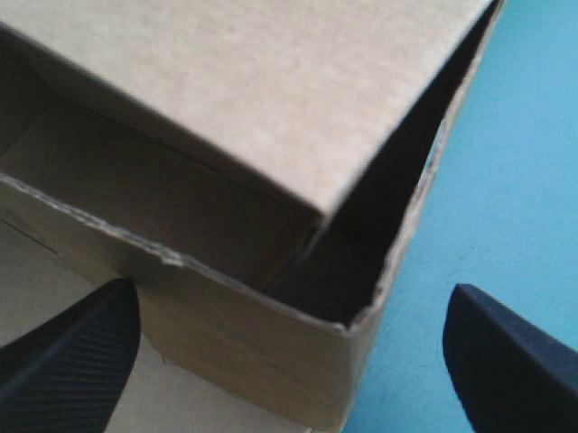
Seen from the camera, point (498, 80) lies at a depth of thirty-two centimetres.
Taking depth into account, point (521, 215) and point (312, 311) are fourteen centimetres apart.
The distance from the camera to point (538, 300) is twenty-five centimetres.
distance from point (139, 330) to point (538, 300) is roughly twenty-three centimetres
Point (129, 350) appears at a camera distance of twelve centimetres.
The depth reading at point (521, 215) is twenty-eight centimetres.
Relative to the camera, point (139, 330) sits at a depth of twelve centimetres.
